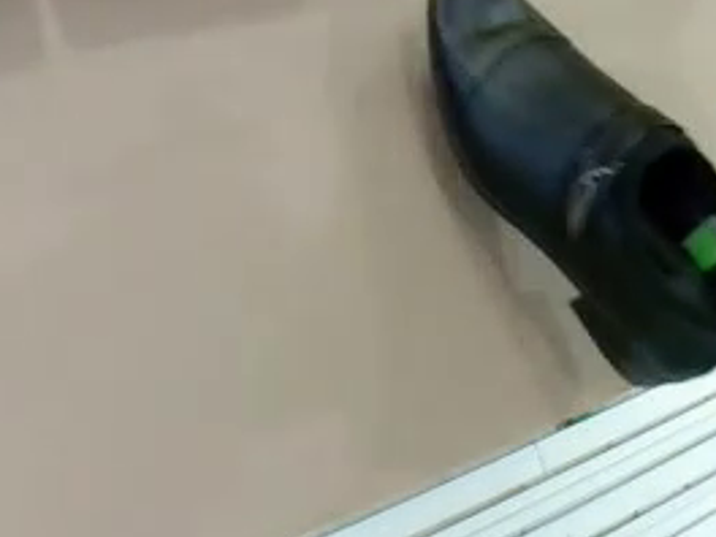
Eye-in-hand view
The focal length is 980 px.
If you stretched a string from the point at (329, 277) straight to the point at (701, 237), how long would it be? Reply in plain English. The point at (329, 277) and the point at (701, 237) are 7.9 in apart.
Please tell me the depth of the point at (185, 481) as seen from the camera. Reply in plain English. From the viewpoint of this photo, the point at (185, 481) is 18.8 in away.
For this image, determine the depth of the point at (313, 462). Reply in plain English. From where the picture was taken, the point at (313, 462) is about 20.0 in away.
does the camera sit more than 38 in from the point at (126, 153)
(Y/N) N.
How long would a straight line from the point at (185, 481) to the point at (231, 174) be? Reply in plain English. Taking depth into account, the point at (185, 481) and the point at (231, 174) are 6.5 in apart.
what's the real distance the point at (671, 128) to the point at (313, 462)
Reply in plain English. In the real scene, the point at (671, 128) and the point at (313, 462) are separated by 10.1 in, point to point.
